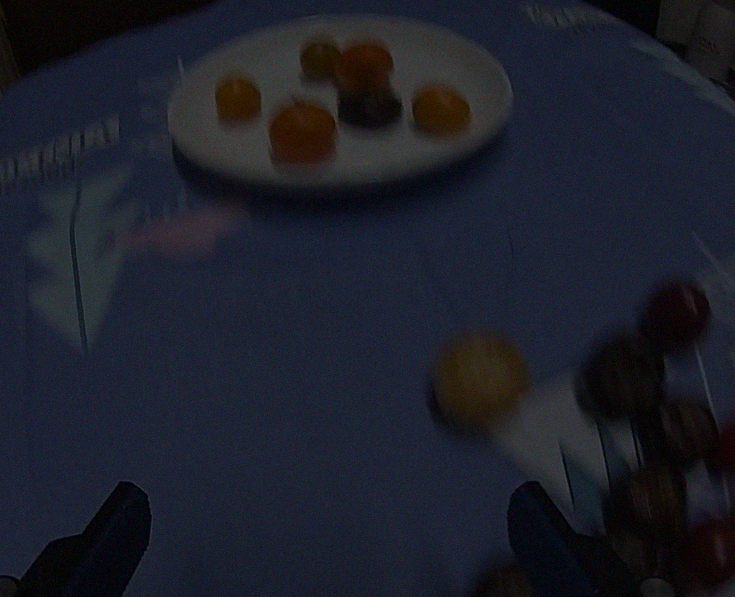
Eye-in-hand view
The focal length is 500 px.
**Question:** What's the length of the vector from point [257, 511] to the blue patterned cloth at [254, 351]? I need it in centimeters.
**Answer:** Approx. 8.1 cm.

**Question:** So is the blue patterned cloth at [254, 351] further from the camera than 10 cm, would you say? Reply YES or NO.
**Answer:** YES.

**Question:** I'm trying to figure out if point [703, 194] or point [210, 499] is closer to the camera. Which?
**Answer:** Point [210, 499].

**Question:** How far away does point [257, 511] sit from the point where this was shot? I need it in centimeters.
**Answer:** Approx. 19.6 cm.

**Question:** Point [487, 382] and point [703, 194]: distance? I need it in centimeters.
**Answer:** Approx. 27.1 cm.

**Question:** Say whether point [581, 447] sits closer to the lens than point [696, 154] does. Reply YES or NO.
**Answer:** YES.

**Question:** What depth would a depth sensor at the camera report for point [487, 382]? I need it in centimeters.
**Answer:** Approx. 20.1 cm.

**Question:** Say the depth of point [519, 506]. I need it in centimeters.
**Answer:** Approx. 10.3 cm.

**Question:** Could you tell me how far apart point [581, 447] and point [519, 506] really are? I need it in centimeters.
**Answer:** Approx. 12.8 cm.

